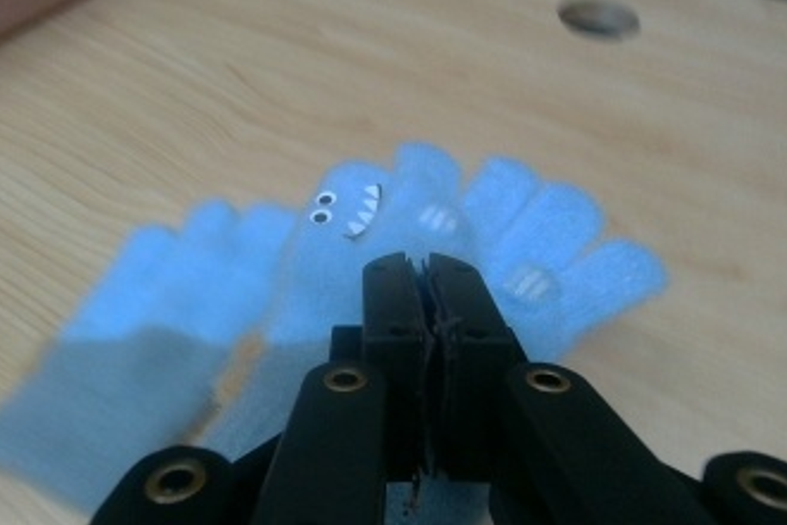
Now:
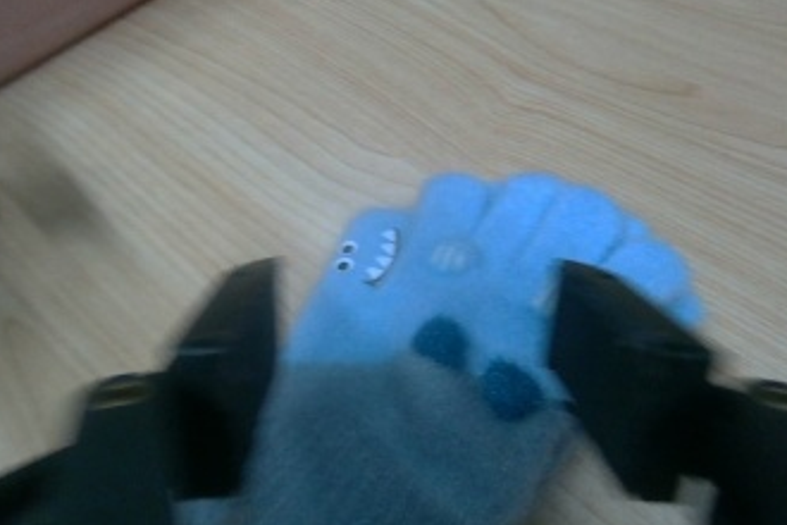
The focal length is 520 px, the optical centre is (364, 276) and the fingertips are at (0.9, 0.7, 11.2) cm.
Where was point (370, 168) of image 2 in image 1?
[127, 199]
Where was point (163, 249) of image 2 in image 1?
out of view
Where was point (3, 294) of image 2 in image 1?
out of view
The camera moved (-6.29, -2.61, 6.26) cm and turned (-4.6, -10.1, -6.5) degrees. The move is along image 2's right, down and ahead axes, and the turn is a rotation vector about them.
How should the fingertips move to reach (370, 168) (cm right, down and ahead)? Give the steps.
Same point in image 1: (127, 199)
Lens distortion: small
Without the rotation = (127, 199) rotated by (4.6, 10.1, 6.5) degrees = (239, 141)
Disparity in x = 239 - 370 = -131 px
Pixels from centre = 239 - 364 = -125 px
Depth = (focal length * move right - pixels from centre * move ahead) / disparity = (520 * (-6.29) - (-125) * 6.26) / (-131) = (-3270.8 - (-782.5)) / (-131) = -2488.3 / (-131) = 19.0 cm
Right of the camera = (x - centre x) * depth / focal length = (370 - 364) * 19.0 / 520 = 0.2 cm
Down from the camera = (y - centre y) * depth / focal length = (168 - 276) * 19.0 / 520 = -3.9 cm
Offset = (right, down, depth) - fingertips = (0.2, -3.9, 19.0) - (0.9, 0.7, 11.2) = (-0.7, -4.6, 7.8) cm
Between the fingers? no
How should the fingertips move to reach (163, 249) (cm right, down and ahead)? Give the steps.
Same point in image 1: out of view, so can't triangulate
Estimated depth: about 17.5 cm
Right of the camera = (x - centre x) * depth / focal length = (163 - 364) * 17.5 / 520 = -6.8 cm
Down from the camera = (y - centre y) * depth / focal length = (249 - 276) * 17.5 / 520 = -0.9 cm
Offset = (right, down, depth) - fingertips = (-6.8, -0.9, 17.5) - (0.9, 0.7, 11.2) = (-7.7, -1.6, 6.3) cm
Between the fingers? no
